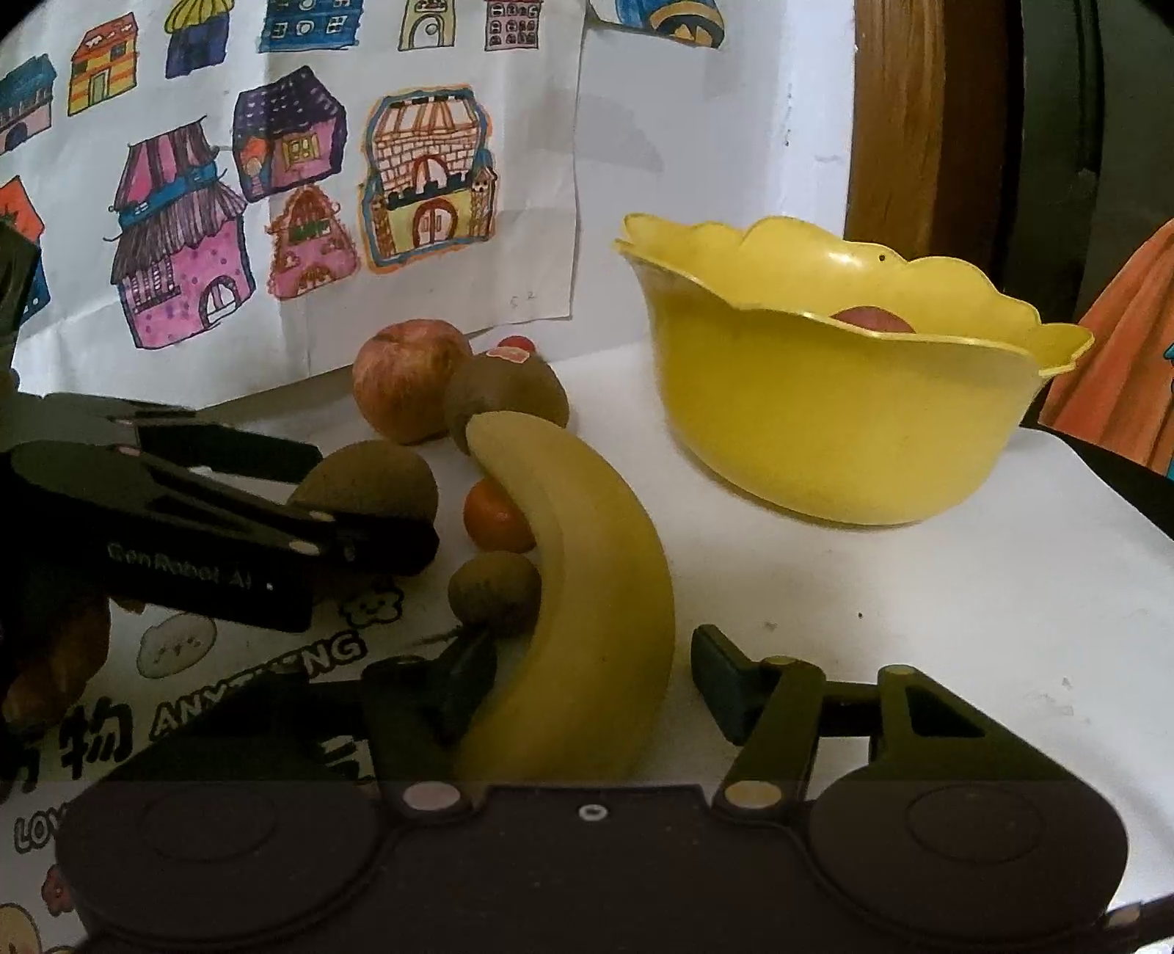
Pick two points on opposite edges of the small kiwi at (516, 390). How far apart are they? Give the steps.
True size: about 5.4 cm
Edges: (444, 411), (558, 379)
Size in the image = sqrt((558 - 444)^2 + (411 - 379)^2) = 118 px
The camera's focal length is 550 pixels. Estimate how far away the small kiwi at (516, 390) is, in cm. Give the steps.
Distance = focal length * true size / size in the image = 550 * 5.4 / 118 = 25.2 cm
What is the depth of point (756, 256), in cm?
29.3
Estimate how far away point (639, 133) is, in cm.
31.8
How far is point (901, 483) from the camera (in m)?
0.178
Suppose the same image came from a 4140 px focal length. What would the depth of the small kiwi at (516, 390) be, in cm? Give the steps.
Distance = focal length * true size / size in the image = 4140 * 5.4 / 118 = 189.5 cm
